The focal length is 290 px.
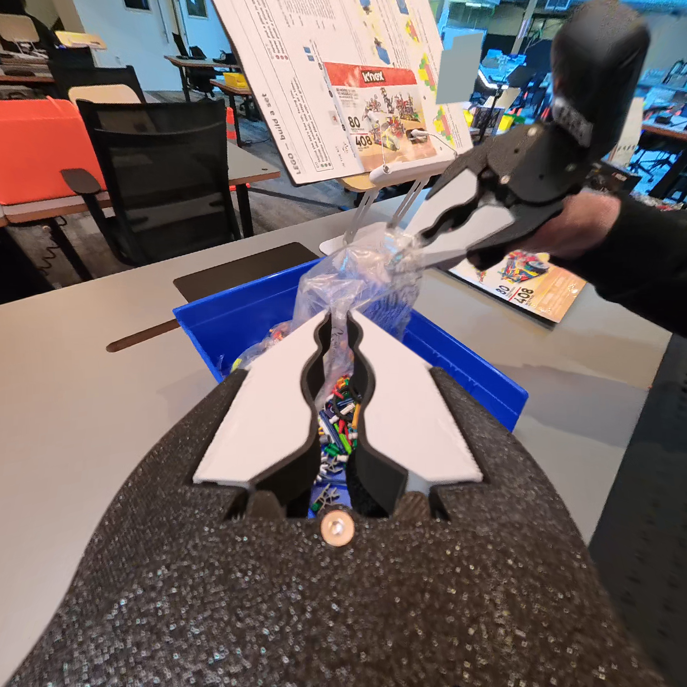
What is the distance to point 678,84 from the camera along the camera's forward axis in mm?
4864

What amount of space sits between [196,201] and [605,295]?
1.444 meters

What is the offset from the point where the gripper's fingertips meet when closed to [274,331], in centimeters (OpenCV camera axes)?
(-8.6, 0.0, 21.0)

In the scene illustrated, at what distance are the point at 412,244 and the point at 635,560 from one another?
339 millimetres

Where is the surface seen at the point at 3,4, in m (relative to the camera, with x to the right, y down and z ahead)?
(-3.578, -3.567, 3.032)

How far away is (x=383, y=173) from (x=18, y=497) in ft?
1.773

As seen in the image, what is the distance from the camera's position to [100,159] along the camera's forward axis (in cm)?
91.5

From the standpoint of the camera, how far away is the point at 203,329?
31.7cm

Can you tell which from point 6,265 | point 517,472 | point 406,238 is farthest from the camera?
point 6,265

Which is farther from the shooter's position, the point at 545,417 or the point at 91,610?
the point at 545,417

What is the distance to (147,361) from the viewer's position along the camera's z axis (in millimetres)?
366

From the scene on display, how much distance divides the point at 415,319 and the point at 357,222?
11.39 inches

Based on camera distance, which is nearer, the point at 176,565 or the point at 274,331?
the point at 176,565

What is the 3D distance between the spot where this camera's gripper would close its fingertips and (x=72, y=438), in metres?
0.329

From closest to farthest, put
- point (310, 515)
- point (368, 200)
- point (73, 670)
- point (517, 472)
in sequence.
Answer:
1. point (73, 670)
2. point (517, 472)
3. point (310, 515)
4. point (368, 200)

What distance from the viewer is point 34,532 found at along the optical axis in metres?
0.238

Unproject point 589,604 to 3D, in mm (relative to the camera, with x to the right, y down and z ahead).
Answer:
(39, 41, 45)

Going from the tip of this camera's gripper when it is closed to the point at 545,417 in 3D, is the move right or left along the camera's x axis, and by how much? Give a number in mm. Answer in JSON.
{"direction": "right", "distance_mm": 258}

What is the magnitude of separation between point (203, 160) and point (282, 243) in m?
0.844

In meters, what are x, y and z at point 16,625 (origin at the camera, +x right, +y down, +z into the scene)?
(-0.229, 0.198, 0.202)

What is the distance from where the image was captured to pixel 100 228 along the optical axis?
118.8 centimetres

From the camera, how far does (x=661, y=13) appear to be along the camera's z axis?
405.2 centimetres

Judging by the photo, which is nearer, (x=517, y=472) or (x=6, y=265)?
(x=517, y=472)

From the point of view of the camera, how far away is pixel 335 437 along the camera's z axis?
306mm

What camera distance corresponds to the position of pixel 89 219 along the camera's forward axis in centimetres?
242.3

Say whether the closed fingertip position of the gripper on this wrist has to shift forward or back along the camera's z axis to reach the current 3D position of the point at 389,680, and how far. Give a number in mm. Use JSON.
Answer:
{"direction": "back", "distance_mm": 115}

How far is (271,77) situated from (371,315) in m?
0.381
